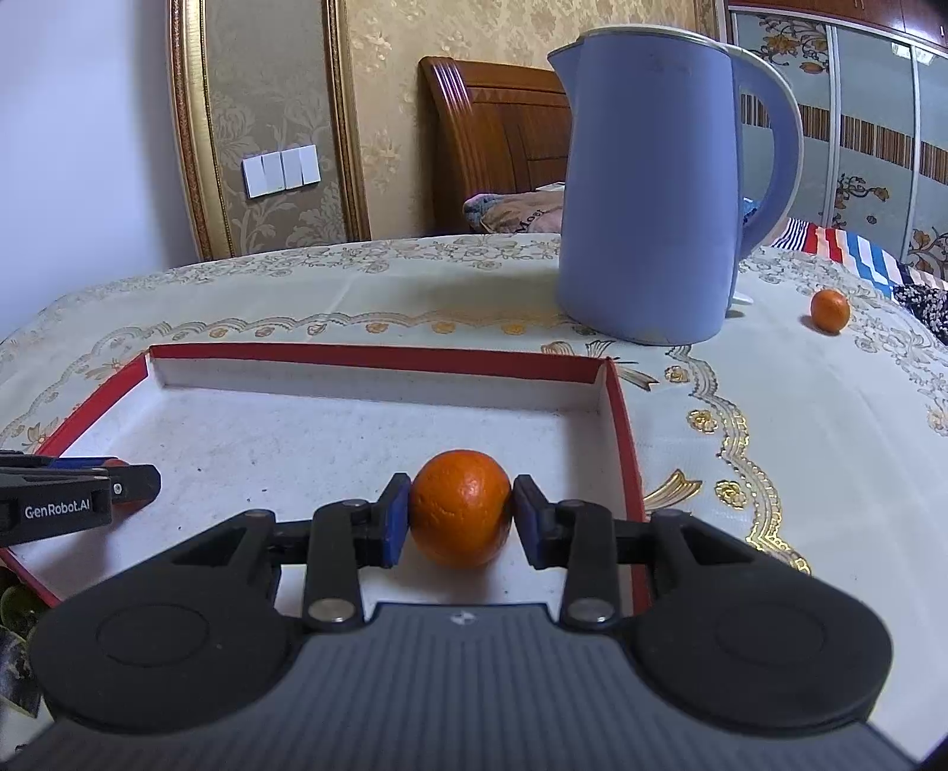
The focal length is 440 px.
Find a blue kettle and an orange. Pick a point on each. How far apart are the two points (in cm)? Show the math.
Blue kettle: at (652, 196), depth ≈ 26.4 cm
Orange: at (460, 515), depth ≈ 12.4 cm
Offset in the image plane ≈ 20.9 cm
Depth offset = 26.4 − 12.4 = 14.0 cm
Straight-line distance = √(offset in the image plane² + depth offset²) = √(20.9² + 14.0²) = 25.2 cm
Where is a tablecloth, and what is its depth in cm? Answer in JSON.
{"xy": [800, 416], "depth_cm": 22.0}
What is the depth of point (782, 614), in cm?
4.5
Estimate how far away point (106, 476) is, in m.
0.151
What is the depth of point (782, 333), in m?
0.310
